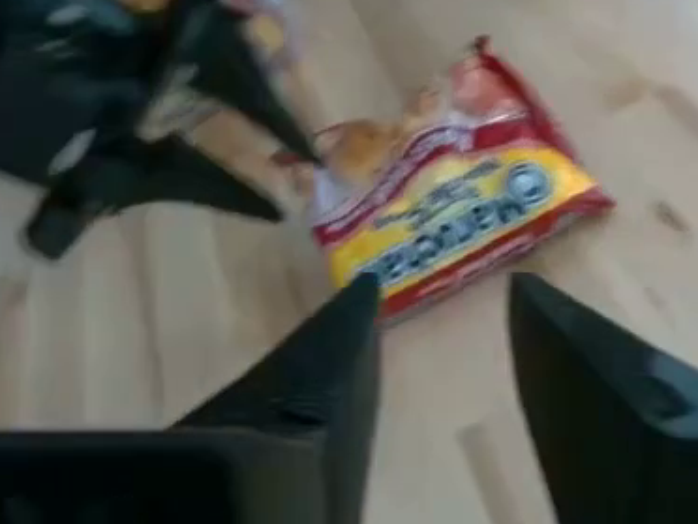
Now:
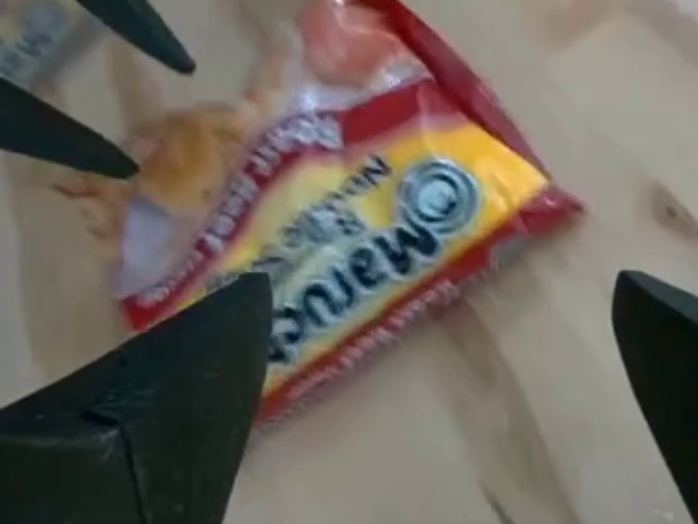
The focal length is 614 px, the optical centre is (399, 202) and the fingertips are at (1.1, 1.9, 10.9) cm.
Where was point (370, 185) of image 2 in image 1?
[488, 172]
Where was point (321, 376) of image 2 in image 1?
[443, 282]
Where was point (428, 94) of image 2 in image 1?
[527, 127]
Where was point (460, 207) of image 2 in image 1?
[542, 190]
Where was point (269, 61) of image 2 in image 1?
[427, 94]
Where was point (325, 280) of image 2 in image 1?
[455, 221]
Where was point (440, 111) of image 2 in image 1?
[533, 138]
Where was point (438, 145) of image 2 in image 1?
[531, 155]
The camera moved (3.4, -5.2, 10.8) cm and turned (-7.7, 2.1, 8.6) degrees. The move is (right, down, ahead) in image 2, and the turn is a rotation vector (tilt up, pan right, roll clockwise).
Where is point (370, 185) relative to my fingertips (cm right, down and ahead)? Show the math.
Same point in image 1: (488, 172)
Lens distortion: small
Corrected for the turn = (488, 172) rotated by (7.7, -2.1, -8.6) degrees = (455, 77)
Shift in y = 77 - 185 = -108 px
Pixels from centre = 77 - 202 = -125 px
Depth = (focal length × move down - pixels from centre × move ahead) / shift = (614 × (-5.2) - (-125) × 10.8) / (-108) = (-3192.8 - (-1350)) / (-108) = -1842.8 / (-108) = 17.1 cm
Right of the camera = (x - centre x) × depth / focal length = (370 - 399) × 17.1 / 614 = -0.8 cm
Down from the camera = (y - centre y) × depth / focal length = (185 - 202) × 17.1 / 614 = -0.5 cm
Offset = (right, down, depth) - fingertips = (-0.8, -0.5, 17.1) - (1.1, 1.9, 10.9) = (-1.9, -2.4, 6.2) cm
Would closing now pinch that exact spot? no
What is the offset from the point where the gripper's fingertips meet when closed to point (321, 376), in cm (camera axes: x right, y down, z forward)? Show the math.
Same point in image 1: (443, 282)
Lens distortion: small
Corrected for the turn = (443, 282) rotated by (7.7, -2.1, -8.6) degrees = (425, 194)
Shift in y = 194 - 376 = -182 px
Pixels from centre = 194 - 202 = -8 px
Depth = (focal length × move down - pixels from centre × move ahead) / shift = (614 × (-5.2) - (-8) × 10.8) / (-182) = (-3192.8 - (-86.4)) / (-182) = -3106.4 / (-182) = 17.1 cm
Right of the camera = (x - centre x) × depth / focal length = (321 - 399) × 17.1 / 614 = -2.2 cm
Down from the camera = (y - centre y) × depth / focal length = (376 - 202) × 17.1 / 614 = 4.8 cm
Offset = (right, down, depth) - fingertips = (-2.2, 4.8, 17.1) - (1.1, 1.9, 10.9) = (-3.3, 2.9, 6.2) cm
Would closing now pinch that exact spot? no
